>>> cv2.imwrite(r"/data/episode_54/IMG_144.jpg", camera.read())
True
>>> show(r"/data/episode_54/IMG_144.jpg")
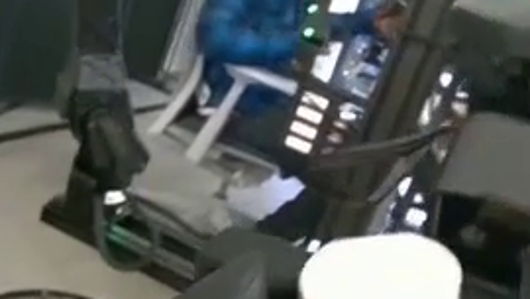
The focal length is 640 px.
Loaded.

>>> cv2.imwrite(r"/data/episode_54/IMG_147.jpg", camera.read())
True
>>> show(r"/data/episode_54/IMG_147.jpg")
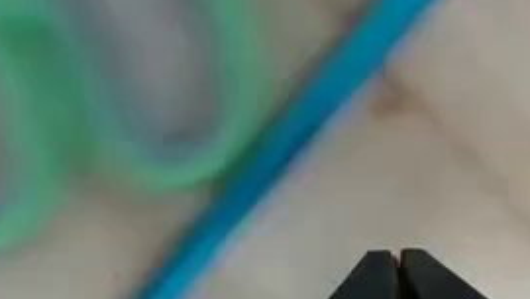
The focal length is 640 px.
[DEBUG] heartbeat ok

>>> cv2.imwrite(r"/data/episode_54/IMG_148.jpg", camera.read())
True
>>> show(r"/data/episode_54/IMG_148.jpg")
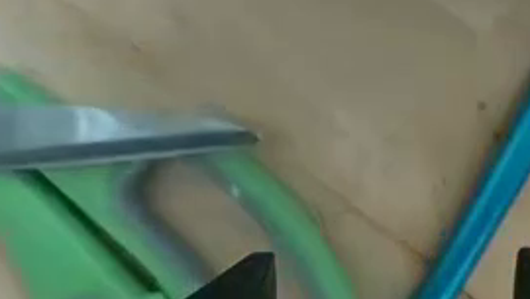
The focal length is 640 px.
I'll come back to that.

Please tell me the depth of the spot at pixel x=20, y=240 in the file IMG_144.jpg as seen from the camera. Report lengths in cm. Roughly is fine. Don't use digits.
two hundred thirteen centimetres
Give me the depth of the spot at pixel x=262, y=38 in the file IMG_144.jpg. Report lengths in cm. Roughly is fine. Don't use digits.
one hundred ninety-seven centimetres
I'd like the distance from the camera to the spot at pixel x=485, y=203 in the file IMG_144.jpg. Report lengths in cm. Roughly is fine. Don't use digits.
seventeen centimetres
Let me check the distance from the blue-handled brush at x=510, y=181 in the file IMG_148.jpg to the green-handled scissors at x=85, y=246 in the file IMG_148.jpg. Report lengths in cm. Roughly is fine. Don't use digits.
nine centimetres
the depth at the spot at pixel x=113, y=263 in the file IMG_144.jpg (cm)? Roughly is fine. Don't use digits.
sixty-one centimetres
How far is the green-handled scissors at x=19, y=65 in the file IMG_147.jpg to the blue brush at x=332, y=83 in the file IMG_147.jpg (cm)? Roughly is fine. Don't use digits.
five centimetres
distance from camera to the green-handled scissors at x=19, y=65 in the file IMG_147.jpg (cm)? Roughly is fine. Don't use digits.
eleven centimetres
